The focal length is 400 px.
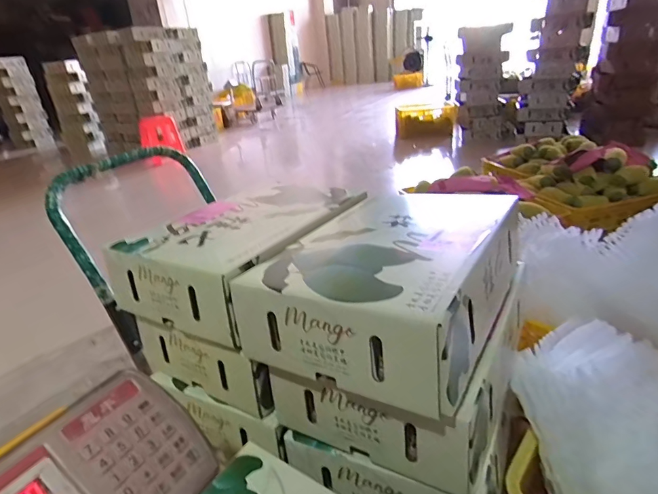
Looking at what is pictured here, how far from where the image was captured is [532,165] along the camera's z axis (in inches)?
70.53

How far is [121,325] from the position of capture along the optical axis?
0.792 m

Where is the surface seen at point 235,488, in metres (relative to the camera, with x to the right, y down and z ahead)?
(-0.097, 0.250, 0.419)

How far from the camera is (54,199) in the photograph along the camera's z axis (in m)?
0.742

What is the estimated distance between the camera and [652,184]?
4.546ft

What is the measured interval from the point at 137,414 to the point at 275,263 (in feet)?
0.797

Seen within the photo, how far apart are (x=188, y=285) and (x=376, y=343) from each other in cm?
29.5

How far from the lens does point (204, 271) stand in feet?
1.797

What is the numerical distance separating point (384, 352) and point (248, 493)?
200 mm

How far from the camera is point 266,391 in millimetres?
594

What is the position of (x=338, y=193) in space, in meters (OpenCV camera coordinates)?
(0.020, -0.112, 0.836)

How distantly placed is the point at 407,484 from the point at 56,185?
77.1 cm

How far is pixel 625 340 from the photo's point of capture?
715mm

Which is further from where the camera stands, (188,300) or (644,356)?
(644,356)

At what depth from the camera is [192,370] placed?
2.213 ft

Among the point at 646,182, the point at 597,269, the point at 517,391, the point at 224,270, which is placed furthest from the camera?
the point at 646,182

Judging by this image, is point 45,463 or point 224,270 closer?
point 45,463

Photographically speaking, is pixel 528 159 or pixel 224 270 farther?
pixel 528 159

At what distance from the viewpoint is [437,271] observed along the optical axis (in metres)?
0.478

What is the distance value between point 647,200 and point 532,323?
3.000ft

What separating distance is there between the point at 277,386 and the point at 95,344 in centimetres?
122.3

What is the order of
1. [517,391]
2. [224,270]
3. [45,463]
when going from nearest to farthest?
[45,463], [224,270], [517,391]

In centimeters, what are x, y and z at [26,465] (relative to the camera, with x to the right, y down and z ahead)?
(-28.7, 20.8, 38.3)
